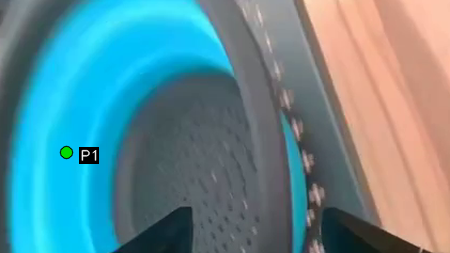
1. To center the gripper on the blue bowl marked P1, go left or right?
left
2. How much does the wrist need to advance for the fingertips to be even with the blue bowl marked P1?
approximately 9.9 cm
